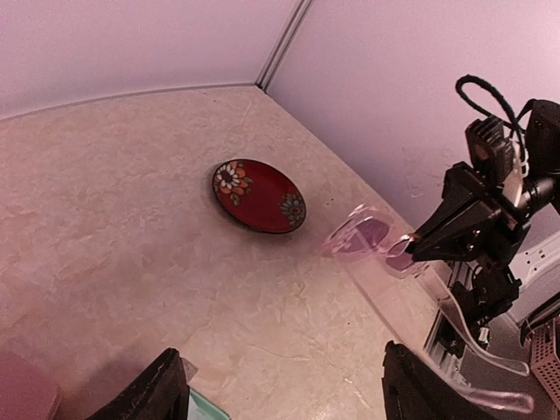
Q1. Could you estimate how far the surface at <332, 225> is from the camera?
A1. 54.7 cm

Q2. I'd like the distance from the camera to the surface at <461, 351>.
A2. 45.7 cm

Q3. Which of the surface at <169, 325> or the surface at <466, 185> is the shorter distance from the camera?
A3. the surface at <466, 185>

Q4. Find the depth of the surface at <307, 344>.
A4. 36.3 cm

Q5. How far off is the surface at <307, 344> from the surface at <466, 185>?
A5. 26.1 cm

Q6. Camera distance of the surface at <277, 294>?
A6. 39.7 cm

